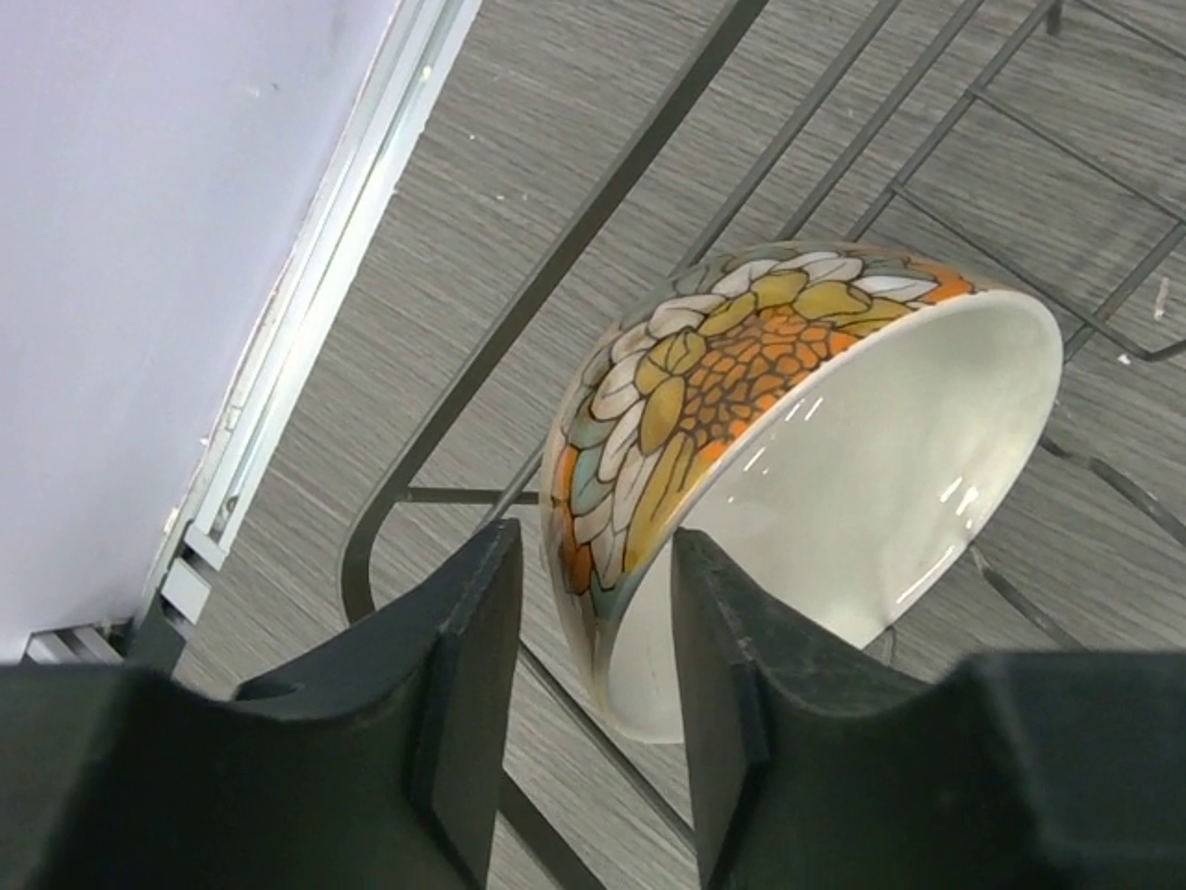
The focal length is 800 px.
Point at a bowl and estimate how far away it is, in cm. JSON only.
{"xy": [740, 425], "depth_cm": 11.5}
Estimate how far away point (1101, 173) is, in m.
0.213
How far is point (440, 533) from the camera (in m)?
0.295
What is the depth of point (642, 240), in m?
0.265
